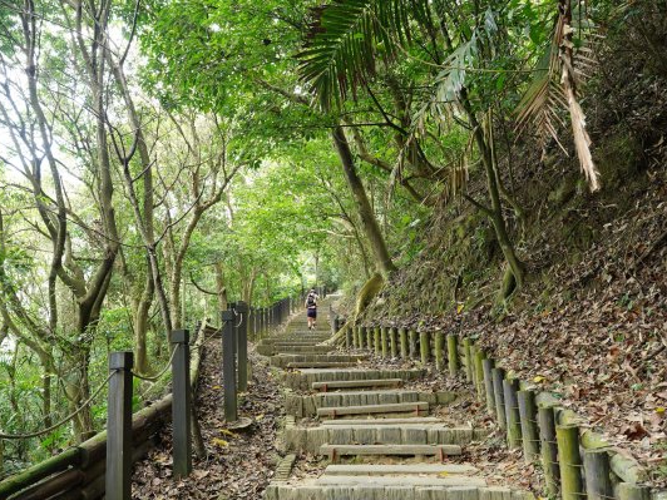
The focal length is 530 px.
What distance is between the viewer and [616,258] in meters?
5.55

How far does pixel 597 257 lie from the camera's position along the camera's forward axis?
5.93 m

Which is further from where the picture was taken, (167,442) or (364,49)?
(167,442)

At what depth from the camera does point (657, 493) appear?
2.57 meters

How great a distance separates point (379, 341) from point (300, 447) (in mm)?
4664

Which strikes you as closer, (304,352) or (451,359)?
(451,359)

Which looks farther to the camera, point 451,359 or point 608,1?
point 451,359

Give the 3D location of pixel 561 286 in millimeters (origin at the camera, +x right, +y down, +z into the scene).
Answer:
(2686, 429, 6159)

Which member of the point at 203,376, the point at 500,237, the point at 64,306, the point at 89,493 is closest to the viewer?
the point at 89,493

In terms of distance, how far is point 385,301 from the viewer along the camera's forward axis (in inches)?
474

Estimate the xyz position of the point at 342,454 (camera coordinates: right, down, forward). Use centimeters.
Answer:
(10, 210, 540)

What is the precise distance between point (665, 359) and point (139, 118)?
8028mm

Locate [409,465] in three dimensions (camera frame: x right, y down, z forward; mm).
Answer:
(726, 2063, 5016)

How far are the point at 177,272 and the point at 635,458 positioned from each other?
8.66 meters

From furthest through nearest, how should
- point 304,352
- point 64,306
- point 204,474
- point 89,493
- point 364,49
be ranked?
point 64,306, point 304,352, point 204,474, point 89,493, point 364,49

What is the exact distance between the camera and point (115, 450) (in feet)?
11.8

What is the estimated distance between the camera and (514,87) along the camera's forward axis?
6.27 meters

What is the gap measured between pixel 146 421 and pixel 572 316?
4.42m

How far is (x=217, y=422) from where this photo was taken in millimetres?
6353

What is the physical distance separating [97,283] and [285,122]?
12.4ft

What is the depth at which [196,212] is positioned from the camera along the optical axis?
955 centimetres

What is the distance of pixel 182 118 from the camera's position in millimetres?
11816

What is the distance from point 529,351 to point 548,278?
4.64 feet
